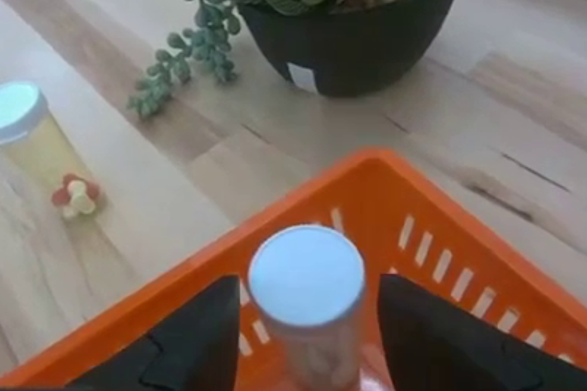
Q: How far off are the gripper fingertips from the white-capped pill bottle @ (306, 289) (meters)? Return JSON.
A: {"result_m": 0.004}
